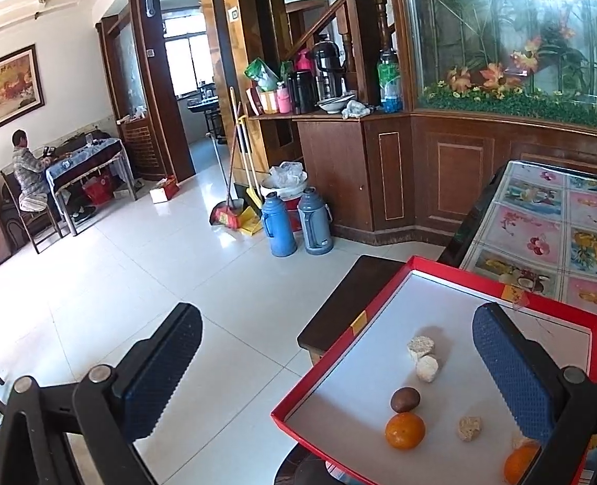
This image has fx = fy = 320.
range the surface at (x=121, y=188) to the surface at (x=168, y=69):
1.5 m
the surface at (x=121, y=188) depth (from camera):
3.5 m
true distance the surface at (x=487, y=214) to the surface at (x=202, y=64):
5.5 m
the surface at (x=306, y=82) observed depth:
1.6 m
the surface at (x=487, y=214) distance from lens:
0.5 m
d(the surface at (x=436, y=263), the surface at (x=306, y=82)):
1.5 m
